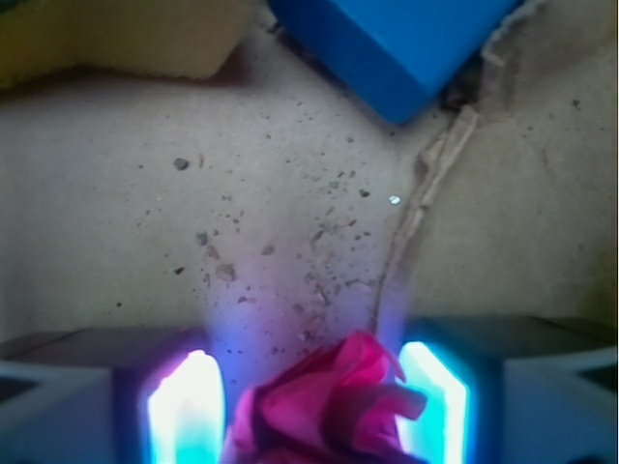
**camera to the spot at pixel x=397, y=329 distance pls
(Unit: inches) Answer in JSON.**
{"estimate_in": 2.5}

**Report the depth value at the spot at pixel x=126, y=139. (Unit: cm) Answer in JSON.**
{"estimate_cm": 6.0}

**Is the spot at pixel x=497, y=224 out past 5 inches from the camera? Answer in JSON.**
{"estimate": false}

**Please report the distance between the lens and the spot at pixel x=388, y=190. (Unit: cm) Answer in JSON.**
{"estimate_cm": 6.3}

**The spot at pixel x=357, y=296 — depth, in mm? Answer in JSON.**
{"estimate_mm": 64}

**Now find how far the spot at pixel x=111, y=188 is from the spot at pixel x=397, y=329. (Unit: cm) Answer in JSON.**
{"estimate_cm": 6.2}

